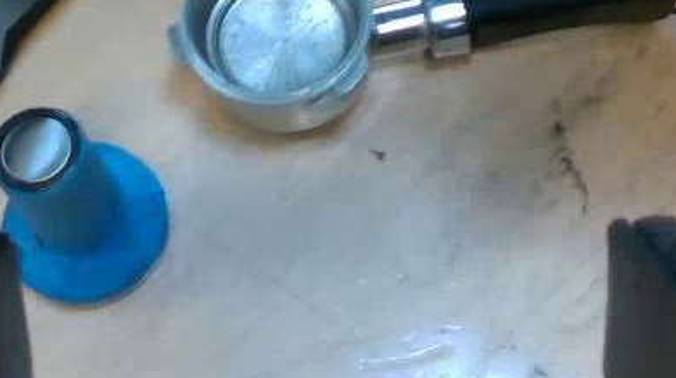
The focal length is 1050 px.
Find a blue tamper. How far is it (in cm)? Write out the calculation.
Position in the image: (87, 221)
Edge pixels: (3, 217), (161, 187)
Size in the image = √((161 − 3)² + (217 − 187)²) = 161 px
Real size ≈ 4.9 cm
Distance from the camera = focal length × real size / size in the image = 1050 × 4.9 / 161 = 32.0 cm
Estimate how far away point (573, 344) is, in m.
0.312
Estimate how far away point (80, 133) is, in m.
0.272
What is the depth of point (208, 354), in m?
0.314
